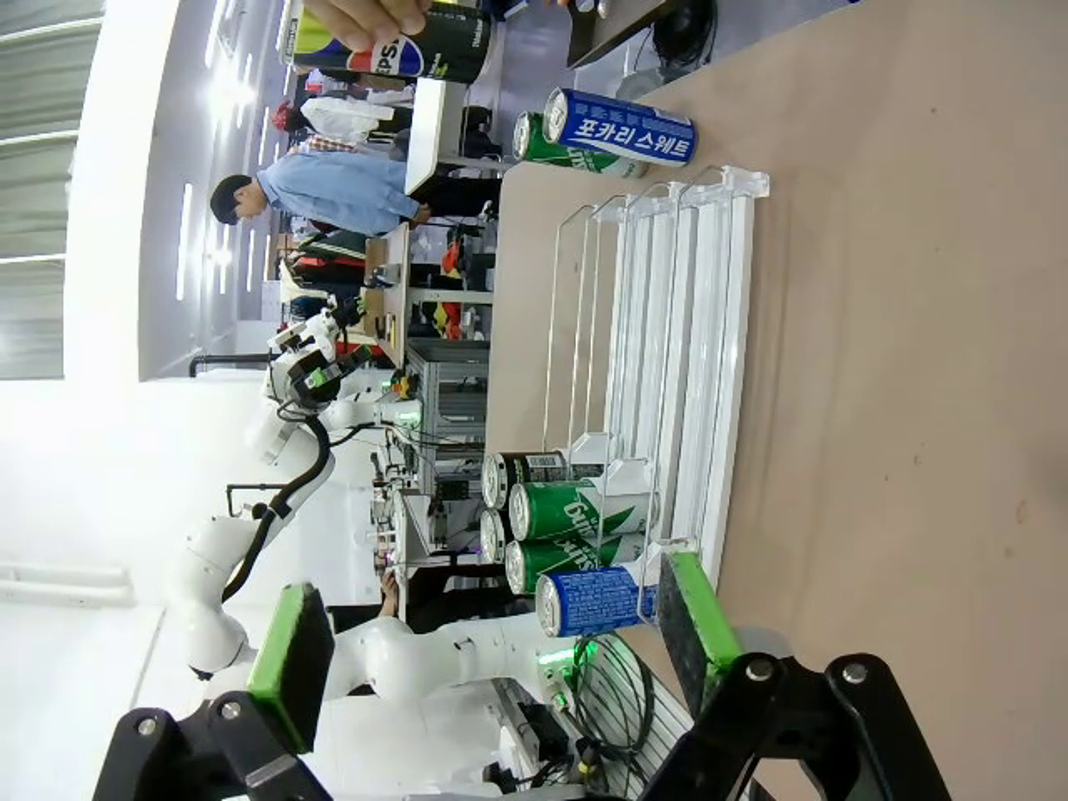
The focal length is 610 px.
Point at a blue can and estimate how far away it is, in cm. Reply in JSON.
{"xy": [591, 601], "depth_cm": 46.1}
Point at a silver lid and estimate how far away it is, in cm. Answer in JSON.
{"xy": [546, 599], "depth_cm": 47.6}
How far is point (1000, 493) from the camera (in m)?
0.253
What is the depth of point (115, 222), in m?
3.284
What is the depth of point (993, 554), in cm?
25.3
